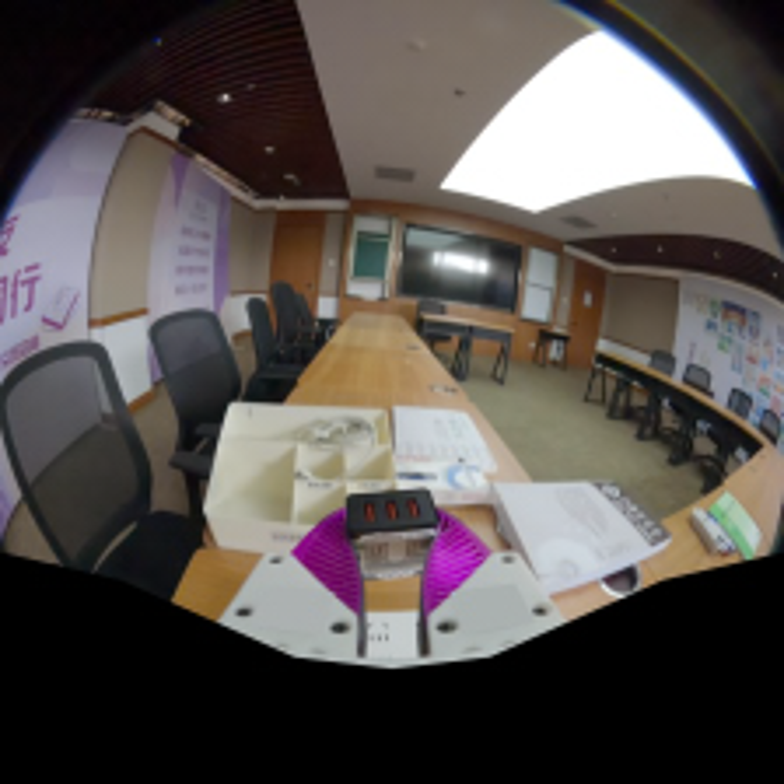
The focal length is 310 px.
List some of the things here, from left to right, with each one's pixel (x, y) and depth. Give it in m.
1. purple banner: [194, 211]; 2.383 m
2. black mesh office chair: [197, 362]; 0.957 m
3. black mesh office chair: [274, 376]; 1.256 m
4. beige compartment storage box: [281, 470]; 0.354 m
5. wooden door: [295, 260]; 4.826 m
6. black mesh office chair: [299, 341]; 2.060 m
7. coiled white cable: [341, 432]; 0.384 m
8. white booklet: [421, 435]; 0.594 m
9. black mesh office chair: [428, 306]; 4.466 m
10. large black display screen: [435, 264]; 4.974 m
11. white paper box: [446, 481]; 0.413 m
12. white booklet: [568, 533]; 0.318 m
13. wooden door: [589, 281]; 5.376 m

